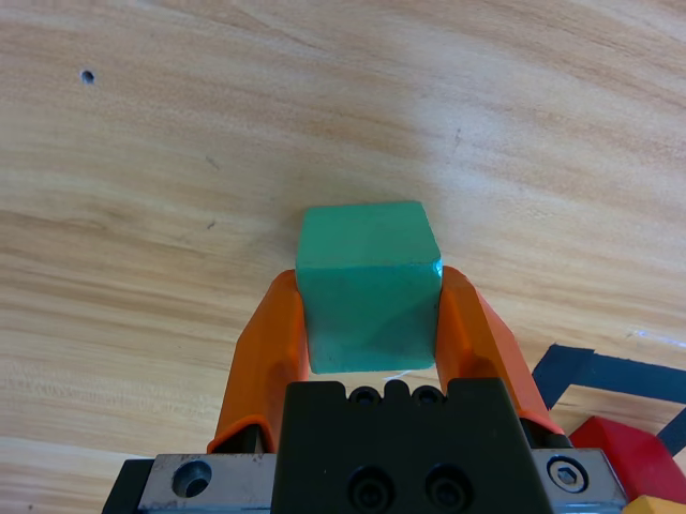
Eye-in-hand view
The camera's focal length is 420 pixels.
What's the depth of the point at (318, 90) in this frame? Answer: 129 mm.
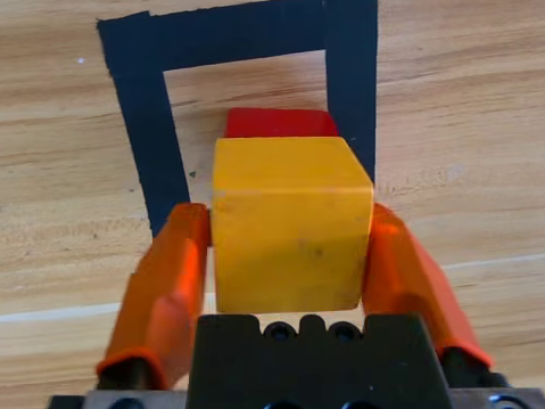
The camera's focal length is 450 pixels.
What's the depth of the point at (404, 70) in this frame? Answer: 174 mm.
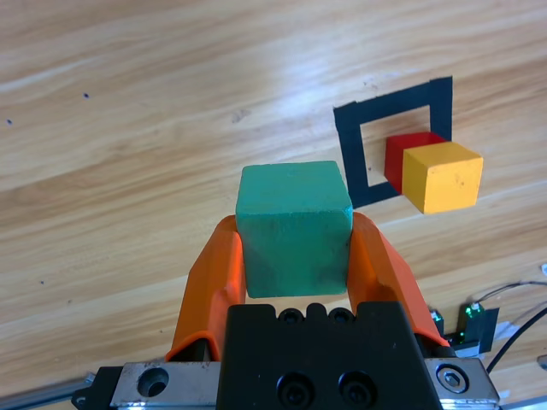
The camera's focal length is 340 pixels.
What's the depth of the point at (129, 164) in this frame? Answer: 293 mm.
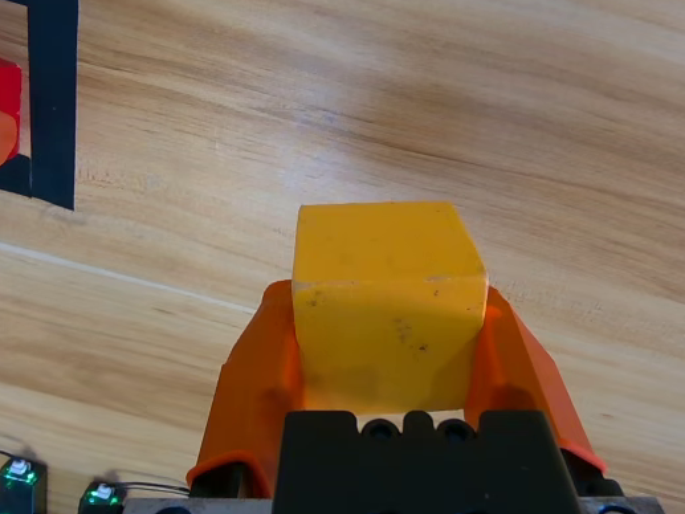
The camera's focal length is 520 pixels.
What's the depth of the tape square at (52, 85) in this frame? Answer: 220 mm.
